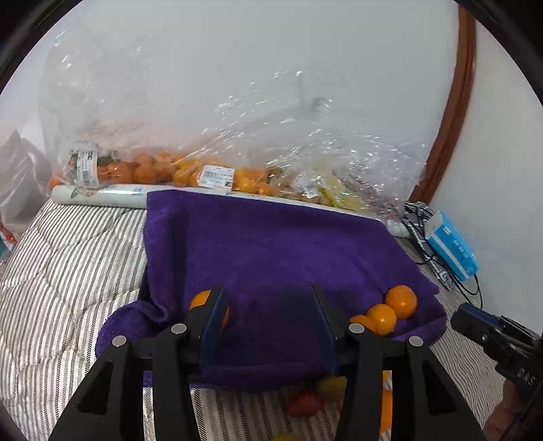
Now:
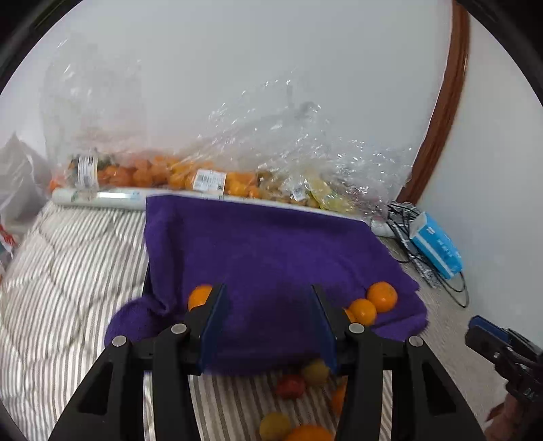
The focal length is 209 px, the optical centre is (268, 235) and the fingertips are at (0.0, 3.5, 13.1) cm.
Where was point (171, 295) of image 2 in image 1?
[171, 300]
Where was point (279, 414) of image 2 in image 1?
[289, 433]
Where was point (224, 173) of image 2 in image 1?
[232, 169]
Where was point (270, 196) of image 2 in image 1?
[281, 193]
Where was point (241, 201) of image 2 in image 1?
[249, 197]
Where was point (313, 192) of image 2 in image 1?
[327, 189]
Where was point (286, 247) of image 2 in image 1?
[296, 246]
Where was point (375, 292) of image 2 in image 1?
[394, 296]
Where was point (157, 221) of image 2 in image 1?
[158, 218]
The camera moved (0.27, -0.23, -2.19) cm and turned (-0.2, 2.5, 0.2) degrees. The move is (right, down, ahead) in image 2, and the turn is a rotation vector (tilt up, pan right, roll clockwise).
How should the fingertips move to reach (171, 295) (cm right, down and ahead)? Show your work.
Same point in image 1: (171, 300)
Lens distortion: large, but it mostly cancels out here
Without the rotation = (171, 300) rotated by (0.2, -2.5, -0.2) degrees = (160, 301)
Parallax in x = 160 - 171 = -11 px
Pixels from centre = 160 - 268 = -108 px
Depth = (focal length * move right - pixels from centre * move ahead) / parallax = (209 * 0.27 - (-108) * (-2.19)) / (-11) = (56.43 - 236.52) / (-11) = -180.09 / (-11) = 16.4 cm
Right of the camera ~ -8.5 cm
Down from the camera ~ 5.3 cm
Offset = (right, down, depth) - fingertips = (-8.5, 5.3, 16.4) - (0.0, 3.5, 13.1) = (-8.5, 1.8, 3.3) cm
Would closing now pinch that exact spot? no
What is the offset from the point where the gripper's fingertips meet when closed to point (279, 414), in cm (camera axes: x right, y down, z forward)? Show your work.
Same point in image 1: (289, 433)
Lens distortion: too large to triangulate
Depth ~ 11.7 cm
Right of the camera ~ 0.8 cm
Down from the camera ~ 13.8 cm
Offset = (right, down, depth) - fingertips = (0.8, 13.8, 11.7) - (0.0, 3.5, 13.1) = (0.8, 10.3, -1.4) cm
Would closing now pinch that exact spot? no
